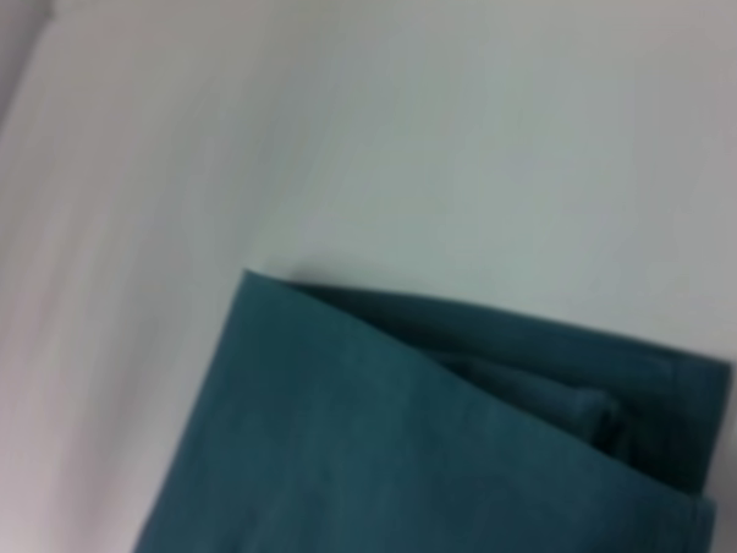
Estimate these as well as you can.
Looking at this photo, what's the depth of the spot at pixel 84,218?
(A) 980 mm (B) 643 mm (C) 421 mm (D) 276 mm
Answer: B
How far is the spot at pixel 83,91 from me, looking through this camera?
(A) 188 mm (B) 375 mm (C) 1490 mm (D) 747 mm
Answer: D
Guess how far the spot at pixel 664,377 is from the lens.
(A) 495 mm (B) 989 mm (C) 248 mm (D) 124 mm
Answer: C
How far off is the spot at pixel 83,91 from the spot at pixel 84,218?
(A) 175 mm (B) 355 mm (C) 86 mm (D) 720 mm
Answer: A
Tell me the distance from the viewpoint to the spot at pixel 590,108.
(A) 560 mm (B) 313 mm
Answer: B
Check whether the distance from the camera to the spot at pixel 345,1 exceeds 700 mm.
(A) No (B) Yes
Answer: A
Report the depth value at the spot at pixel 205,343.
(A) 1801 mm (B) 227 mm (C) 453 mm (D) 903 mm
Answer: C
